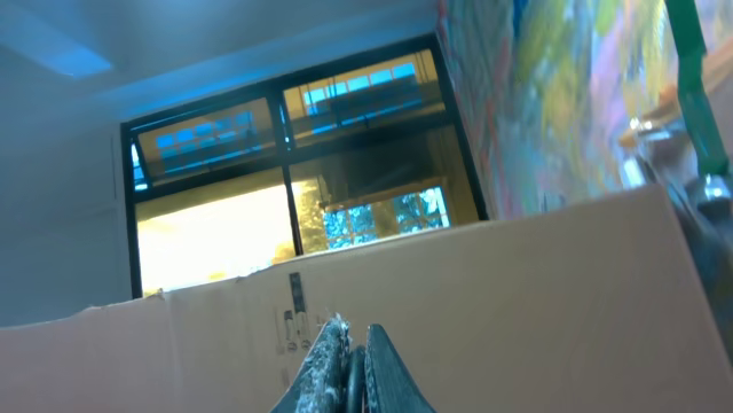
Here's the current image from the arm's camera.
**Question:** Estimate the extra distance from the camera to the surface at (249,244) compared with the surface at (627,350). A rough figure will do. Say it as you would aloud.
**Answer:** Two hundred seven centimetres.

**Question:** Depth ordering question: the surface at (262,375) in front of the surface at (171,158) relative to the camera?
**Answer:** Yes.

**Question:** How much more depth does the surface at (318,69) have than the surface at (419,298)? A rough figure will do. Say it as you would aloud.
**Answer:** Two hundred fourteen centimetres.

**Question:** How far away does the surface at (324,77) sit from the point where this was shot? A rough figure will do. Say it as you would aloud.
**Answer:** Two hundred sixty-nine centimetres.

